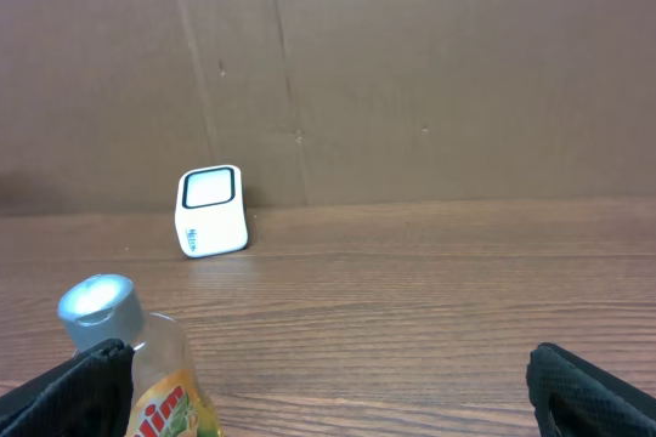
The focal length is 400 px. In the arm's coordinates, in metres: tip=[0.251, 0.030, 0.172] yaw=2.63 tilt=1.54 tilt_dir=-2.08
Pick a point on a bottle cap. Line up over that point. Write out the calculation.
Bottle cap: pixel (99, 307)
Going straight down, the gripper lands: below the picture
Offset right in the picture ~ -0.115 m
Offset up in the picture ~ 0.073 m
Picture right, in the arm's axes = (cos(yaw), sin(yaw)) = (cos(2.63), sin(2.63)) = (-0.872, 0.490)
Picture up, in the arm's axes = (-sin(yaw), cos(yaw)) = (-0.490, -0.872)
Move = offset right * picture right + offset up * picture up = -0.115 * (-0.872, 0.490) + 0.073 * (-0.490, -0.872) = (0.065, -0.120) m
Target = tip + move = (0.251, 0.030) + (0.065, -0.120) = (0.316, -0.090) m
Length of the move = sqrt(0.065**2 + (-0.120)**2) = 0.136 m
Lined up before moving (within 0.02 m)? 0.136 >= 0.02, so no
